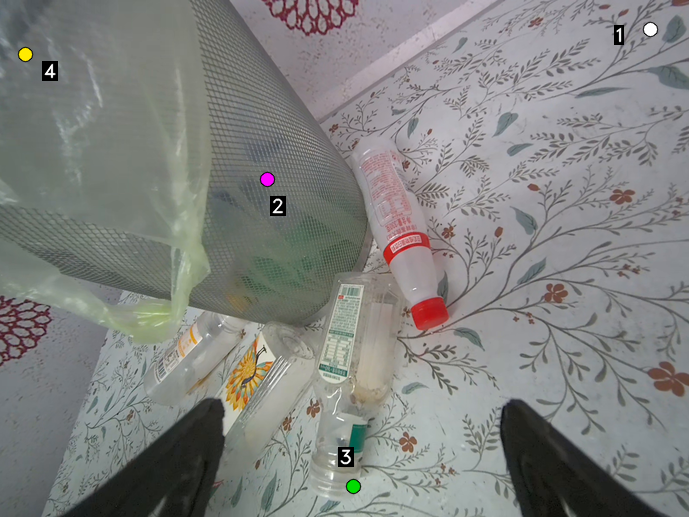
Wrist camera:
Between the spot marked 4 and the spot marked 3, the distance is twenty-nine centimetres.
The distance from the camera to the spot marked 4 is twelve centimetres.
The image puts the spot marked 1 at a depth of twenty-five centimetres.
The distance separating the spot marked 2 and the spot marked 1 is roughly thirty-eight centimetres.
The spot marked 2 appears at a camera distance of twenty-two centimetres.
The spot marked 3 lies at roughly twenty-two centimetres from the camera.
